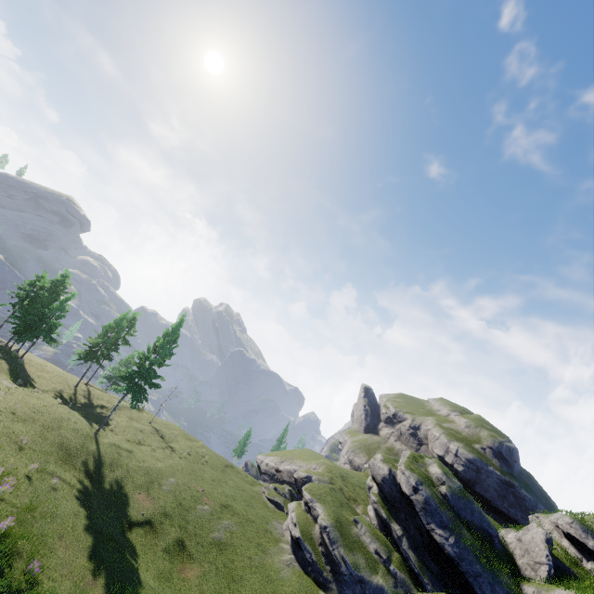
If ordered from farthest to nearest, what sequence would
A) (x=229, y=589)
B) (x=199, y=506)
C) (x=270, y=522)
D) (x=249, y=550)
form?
(x=270, y=522) > (x=199, y=506) > (x=249, y=550) > (x=229, y=589)

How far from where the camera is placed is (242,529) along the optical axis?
31734 millimetres

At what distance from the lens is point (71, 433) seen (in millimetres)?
28547

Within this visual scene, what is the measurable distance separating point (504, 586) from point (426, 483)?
9.02 metres

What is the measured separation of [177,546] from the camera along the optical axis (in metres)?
25.7

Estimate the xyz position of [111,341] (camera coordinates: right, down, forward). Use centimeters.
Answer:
(-2804, 668, 4497)

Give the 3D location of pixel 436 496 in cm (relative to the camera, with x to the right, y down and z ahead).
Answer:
(1472, 2098, 3130)

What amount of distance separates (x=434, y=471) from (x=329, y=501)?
12796 mm

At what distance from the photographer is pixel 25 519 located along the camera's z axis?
1755 centimetres

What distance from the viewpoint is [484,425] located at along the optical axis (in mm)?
59094

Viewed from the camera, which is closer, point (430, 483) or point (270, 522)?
point (430, 483)

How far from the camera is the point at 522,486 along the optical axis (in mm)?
48719

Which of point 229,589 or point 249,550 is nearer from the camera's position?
point 229,589

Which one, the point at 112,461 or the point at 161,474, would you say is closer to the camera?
the point at 112,461

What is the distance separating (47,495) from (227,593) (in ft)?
52.1

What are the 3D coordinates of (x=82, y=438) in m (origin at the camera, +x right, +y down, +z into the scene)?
(-21.02, 13.85, 29.06)

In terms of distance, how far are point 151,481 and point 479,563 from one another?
32.0m

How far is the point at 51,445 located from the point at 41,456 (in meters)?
2.50

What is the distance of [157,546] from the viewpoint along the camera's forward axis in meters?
24.7

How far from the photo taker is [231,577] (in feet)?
83.8

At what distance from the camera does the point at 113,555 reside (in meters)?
19.9

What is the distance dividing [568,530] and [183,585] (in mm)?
37461

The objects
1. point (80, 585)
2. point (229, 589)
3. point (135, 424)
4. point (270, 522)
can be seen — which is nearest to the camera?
point (80, 585)
